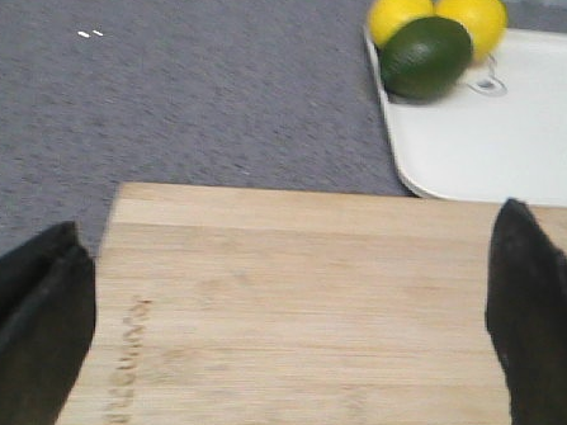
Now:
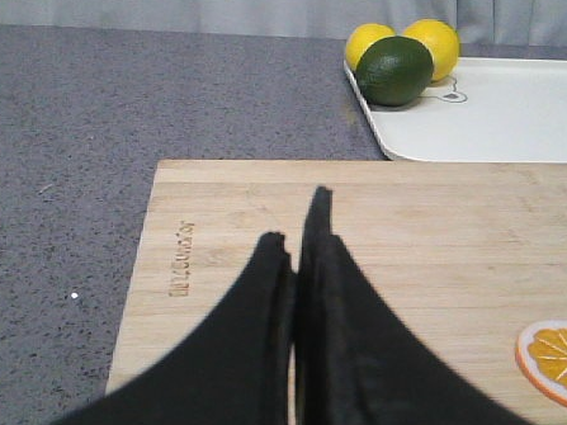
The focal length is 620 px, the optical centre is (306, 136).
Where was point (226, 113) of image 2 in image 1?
[217, 97]
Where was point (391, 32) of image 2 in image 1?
[426, 3]
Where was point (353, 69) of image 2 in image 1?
[375, 43]
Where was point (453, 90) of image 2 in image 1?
[490, 76]
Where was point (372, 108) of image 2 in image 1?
[392, 101]
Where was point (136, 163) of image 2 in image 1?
[98, 173]
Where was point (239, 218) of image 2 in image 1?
[209, 293]
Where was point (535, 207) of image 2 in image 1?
out of view
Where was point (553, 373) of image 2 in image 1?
out of view
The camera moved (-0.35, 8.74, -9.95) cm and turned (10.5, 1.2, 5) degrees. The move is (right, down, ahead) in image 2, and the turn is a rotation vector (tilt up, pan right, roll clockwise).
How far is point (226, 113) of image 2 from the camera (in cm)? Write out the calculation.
In image 1: (217, 97)
Lens distortion: small
Corrected for the turn = (217, 97) rotated by (-10.5, -1.2, -5) degrees = (205, 220)
Disparity in y = 220 - 113 = 107 px
Pixels from centre = 220 - 136 = 84 px
Depth = (focal length * move down - pixels from centre * move ahead) / disparity = (620 * 8.74 - 84 * (-9.95)) / 107 = (5418.8 - (-835.8)) / 107 = 6254.6 / 107 = 58.5 cm
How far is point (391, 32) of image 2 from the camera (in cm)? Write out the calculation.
In image 1: (426, 3)
Lens distortion: small
Corrected for the turn = (426, 3) rotated by (-10.5, -1.2, -5) degrees = (403, 110)
Disparity in y = 110 - 32 = 78 px
Pixels from centre = 110 - 136 = -26 px
Depth = (focal length * move down - pixels from centre * move ahead) / disparity = (620 * 8.74 - (-26) * (-9.95)) / 78 = (5418.8 - 258.7) / 78 = 5160.1 / 78 = 66.2 cm
